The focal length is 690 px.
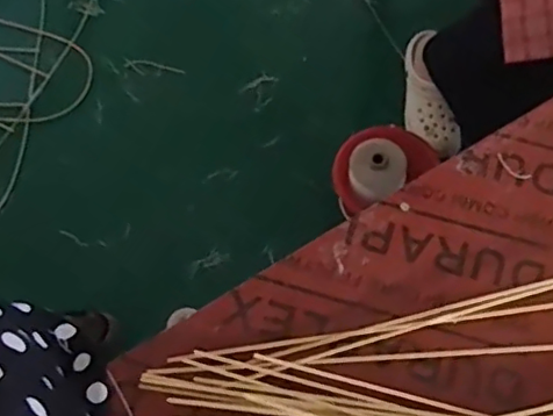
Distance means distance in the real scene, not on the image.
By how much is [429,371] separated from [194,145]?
3.217ft

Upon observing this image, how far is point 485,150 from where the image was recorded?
65.7 cm

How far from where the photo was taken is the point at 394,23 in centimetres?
176.1

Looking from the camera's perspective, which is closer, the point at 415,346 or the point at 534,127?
the point at 415,346

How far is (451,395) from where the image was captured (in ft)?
1.86

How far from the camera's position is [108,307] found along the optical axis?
1400 millimetres

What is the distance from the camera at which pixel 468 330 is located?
1.899ft

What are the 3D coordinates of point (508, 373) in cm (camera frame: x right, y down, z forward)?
(19.5, 14.0, 57.3)

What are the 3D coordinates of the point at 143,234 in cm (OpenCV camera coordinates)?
(-27.0, 5.7, 141.6)

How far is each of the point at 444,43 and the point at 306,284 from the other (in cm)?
84.4

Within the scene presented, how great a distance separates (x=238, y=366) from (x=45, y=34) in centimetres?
120.7

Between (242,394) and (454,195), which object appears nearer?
(242,394)

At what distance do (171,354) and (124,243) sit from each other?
865mm

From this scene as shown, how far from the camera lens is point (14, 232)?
4.559ft

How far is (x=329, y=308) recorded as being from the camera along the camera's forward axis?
0.60 metres

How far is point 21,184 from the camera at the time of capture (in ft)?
4.64

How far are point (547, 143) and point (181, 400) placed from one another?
0.41 meters

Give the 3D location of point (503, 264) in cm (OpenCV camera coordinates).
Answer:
(20.3, 5.2, 61.6)

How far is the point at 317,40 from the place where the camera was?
1.54 metres

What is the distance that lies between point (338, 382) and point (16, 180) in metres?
1.04
